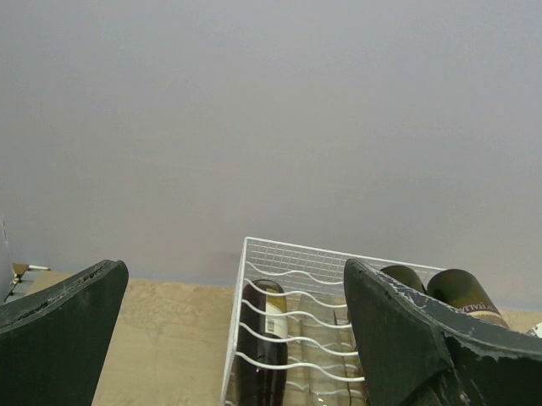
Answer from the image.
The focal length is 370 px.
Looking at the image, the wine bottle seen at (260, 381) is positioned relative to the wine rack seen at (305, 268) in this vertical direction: down.
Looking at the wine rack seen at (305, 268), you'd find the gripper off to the left in this shot.
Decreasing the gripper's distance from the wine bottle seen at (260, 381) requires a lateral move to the right.
